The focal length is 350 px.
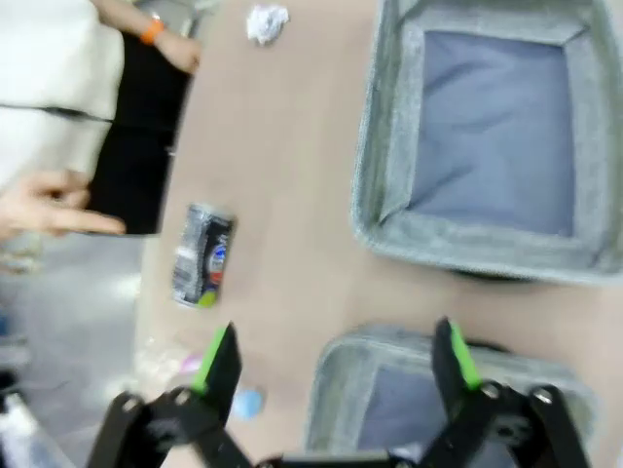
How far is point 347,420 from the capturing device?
317 mm

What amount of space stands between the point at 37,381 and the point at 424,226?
9.709ft

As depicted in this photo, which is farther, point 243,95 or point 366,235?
point 243,95

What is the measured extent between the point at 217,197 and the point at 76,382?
88.63 inches

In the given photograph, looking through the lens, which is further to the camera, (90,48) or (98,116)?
(98,116)

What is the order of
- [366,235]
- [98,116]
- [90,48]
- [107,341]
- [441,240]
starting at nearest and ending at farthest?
[366,235] → [441,240] → [90,48] → [98,116] → [107,341]

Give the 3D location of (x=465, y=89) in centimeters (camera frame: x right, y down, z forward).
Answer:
(14.6, -14.6, 30.2)

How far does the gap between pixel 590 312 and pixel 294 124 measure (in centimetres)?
35.8

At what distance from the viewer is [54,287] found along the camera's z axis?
1.908 metres

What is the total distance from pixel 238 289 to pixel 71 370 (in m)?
2.254

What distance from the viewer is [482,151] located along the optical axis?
29.2 centimetres

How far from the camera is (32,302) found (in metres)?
1.964

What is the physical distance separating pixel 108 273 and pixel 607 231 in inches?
82.38

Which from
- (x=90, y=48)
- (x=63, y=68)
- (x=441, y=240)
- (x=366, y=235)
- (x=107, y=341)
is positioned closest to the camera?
(x=366, y=235)

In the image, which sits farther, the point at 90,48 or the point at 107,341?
the point at 107,341

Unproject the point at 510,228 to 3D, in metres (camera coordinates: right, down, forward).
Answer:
(0.170, -0.009, 0.276)

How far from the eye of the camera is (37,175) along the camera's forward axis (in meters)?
0.294

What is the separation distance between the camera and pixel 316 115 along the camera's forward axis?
0.369m

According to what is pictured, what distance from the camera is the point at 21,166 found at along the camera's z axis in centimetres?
33.6

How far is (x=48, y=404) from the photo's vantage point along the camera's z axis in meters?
1.874

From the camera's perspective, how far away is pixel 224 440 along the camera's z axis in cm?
7.7

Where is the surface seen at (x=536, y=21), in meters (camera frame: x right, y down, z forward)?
(0.227, -0.223, 0.261)

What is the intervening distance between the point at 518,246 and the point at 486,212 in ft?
0.137
